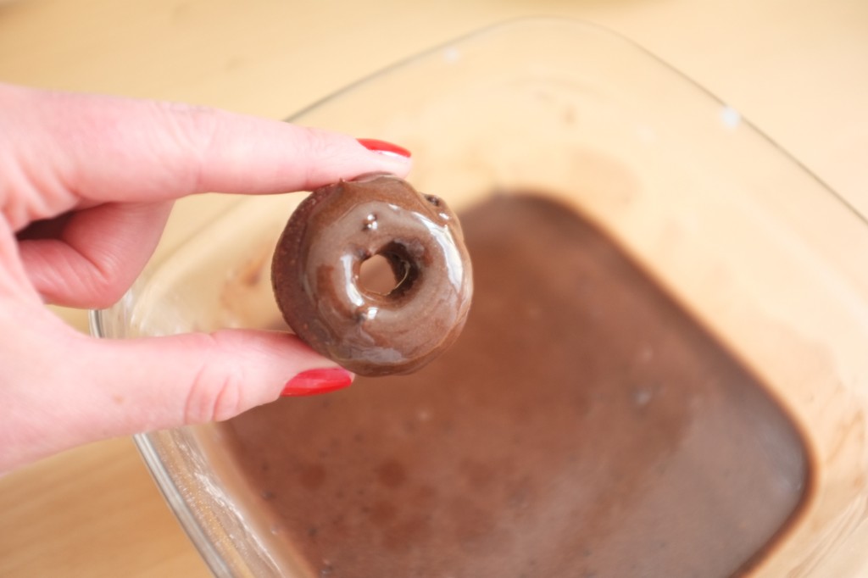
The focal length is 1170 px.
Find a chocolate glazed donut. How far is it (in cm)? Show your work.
Pixel: (357, 306)
Opposite edges: (296, 209), (450, 343)
Size in pixels = sqrt((450 - 296)^2 + (343 - 209)^2) = 204 px
True size: about 4.5 cm
Distance = focal length * true size / size in pixels = 1170 * 4.5 / 204 = 25.8 cm
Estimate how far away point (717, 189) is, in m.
0.372
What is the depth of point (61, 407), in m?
0.232
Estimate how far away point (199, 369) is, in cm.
24.3
